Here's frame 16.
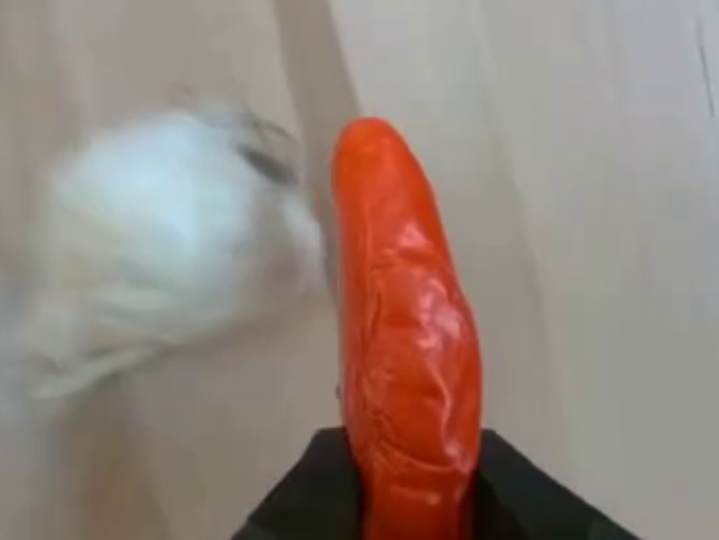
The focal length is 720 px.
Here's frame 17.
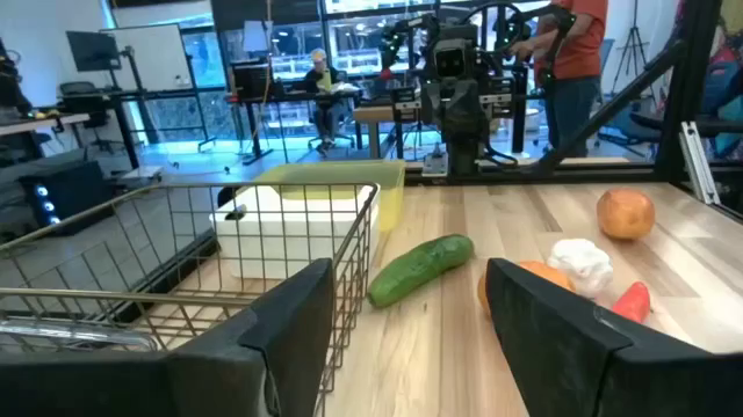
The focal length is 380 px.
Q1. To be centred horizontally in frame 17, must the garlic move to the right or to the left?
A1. left

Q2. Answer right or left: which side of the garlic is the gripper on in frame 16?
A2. right

